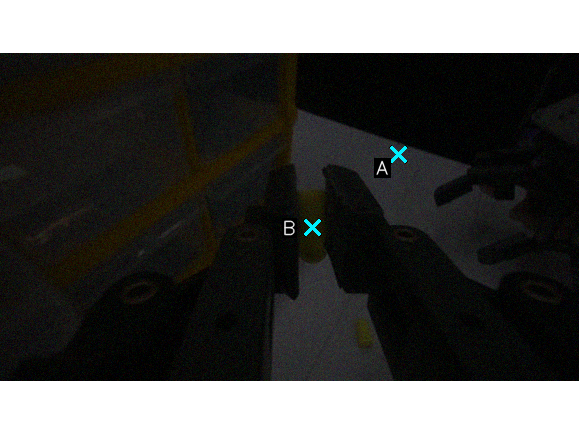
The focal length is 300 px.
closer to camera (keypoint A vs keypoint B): keypoint B
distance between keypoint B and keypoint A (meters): 0.437
